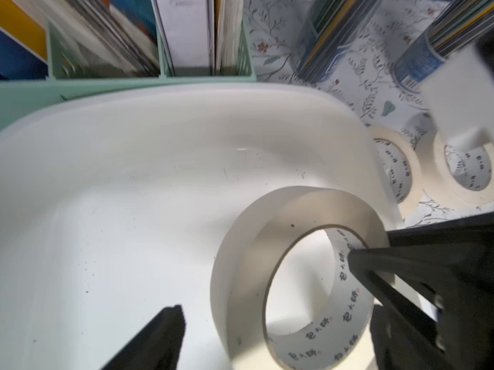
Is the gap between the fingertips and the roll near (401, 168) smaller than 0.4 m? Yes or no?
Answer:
yes
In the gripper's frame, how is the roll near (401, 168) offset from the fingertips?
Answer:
0.171 m to the right; 0.042 m down; 0.232 m forward
